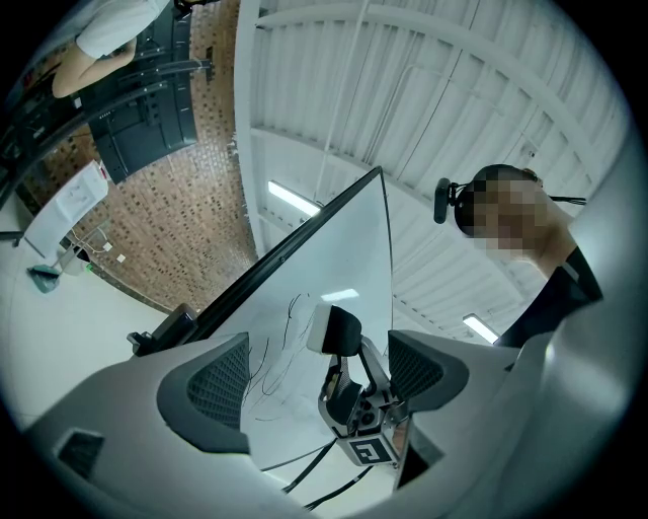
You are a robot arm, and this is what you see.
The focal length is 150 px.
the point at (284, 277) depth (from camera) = 0.19 m.
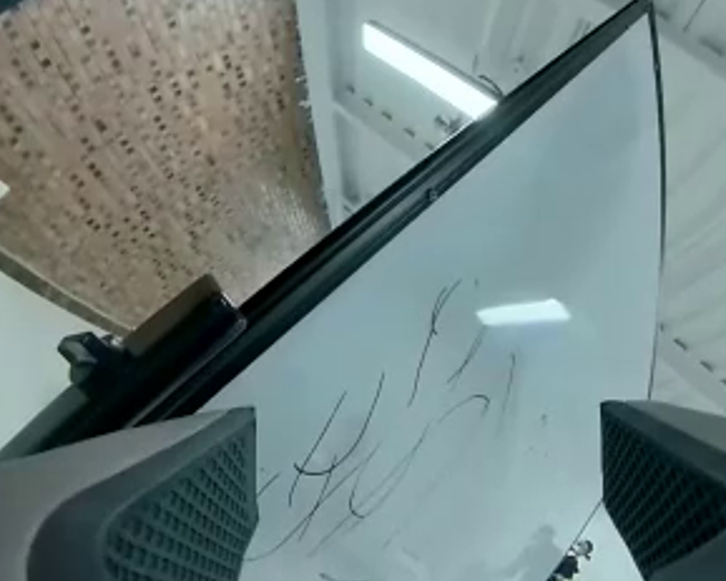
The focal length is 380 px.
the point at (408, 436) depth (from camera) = 0.26 m.
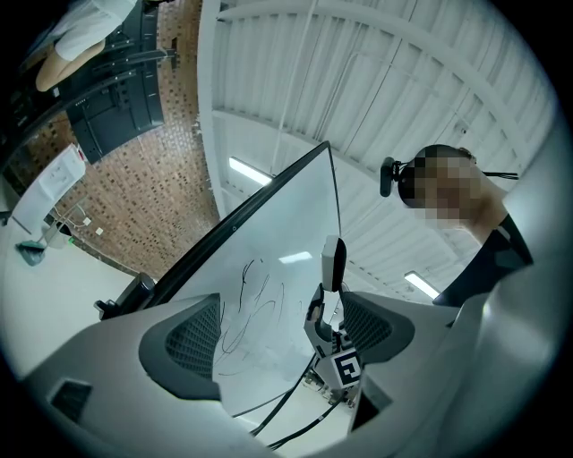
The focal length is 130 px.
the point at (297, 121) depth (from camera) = 1.43 m.
